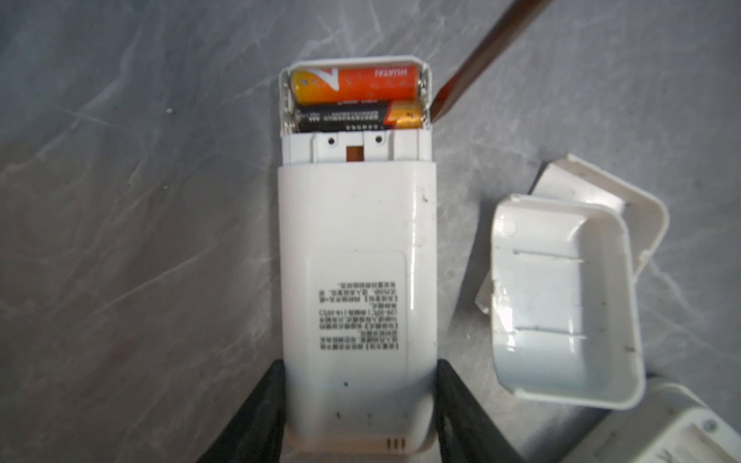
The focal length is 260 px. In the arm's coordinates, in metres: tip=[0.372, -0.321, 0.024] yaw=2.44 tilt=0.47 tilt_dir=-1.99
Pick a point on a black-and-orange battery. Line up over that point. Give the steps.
Black-and-orange battery: at (379, 114)
Going straight down, the gripper lands at: (359, 377)
Offset right in the picture ≈ 0.007 m
Offset up in the picture ≈ 0.086 m
Picture right, in the arm's axes = (cos(yaw), sin(yaw)) = (cos(2.44), sin(2.44)) = (-0.764, 0.645)
Picture up, in the arm's axes = (-sin(yaw), cos(yaw)) = (-0.645, -0.764)
Move = offset right * picture right + offset up * picture up = 0.007 * (-0.764, 0.645) + 0.086 * (-0.645, -0.764) = (-0.061, -0.061) m
Goal = tip + move = (0.372, -0.321) + (-0.061, -0.061) = (0.311, -0.382) m
Length of the move = sqrt((-0.061)^2 + (-0.061)^2) = 0.086 m
Already lined up (within 0.02 m)? 0.086 >= 0.02, so no
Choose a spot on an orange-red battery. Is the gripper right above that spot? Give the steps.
Orange-red battery: at (359, 84)
Going straight down, the gripper lands at: (359, 377)
Offset right in the picture ≈ 0.000 m
Offset up in the picture ≈ 0.096 m
Picture right, in the arm's axes = (cos(yaw), sin(yaw)) = (cos(2.44), sin(2.44)) = (-0.764, 0.645)
Picture up, in the arm's axes = (-sin(yaw), cos(yaw)) = (-0.645, -0.764)
Move = offset right * picture right + offset up * picture up = 0.000 * (-0.764, 0.645) + 0.096 * (-0.645, -0.764) = (-0.062, -0.073) m
Goal = tip + move = (0.372, -0.321) + (-0.062, -0.073) = (0.310, -0.394) m
Length of the move = sqrt((-0.062)^2 + (-0.073)^2) = 0.096 m
Lined up (within 0.02 m)? 0.096 >= 0.02, so no
